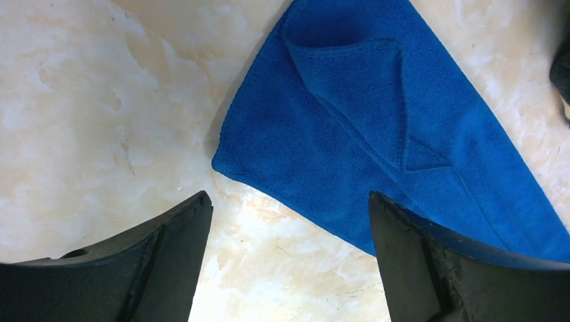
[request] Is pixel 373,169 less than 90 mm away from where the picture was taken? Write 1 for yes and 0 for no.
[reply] 0
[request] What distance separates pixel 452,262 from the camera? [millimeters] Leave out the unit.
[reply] 73
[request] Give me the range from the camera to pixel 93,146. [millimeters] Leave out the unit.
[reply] 160
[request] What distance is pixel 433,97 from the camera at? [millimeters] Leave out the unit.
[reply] 214
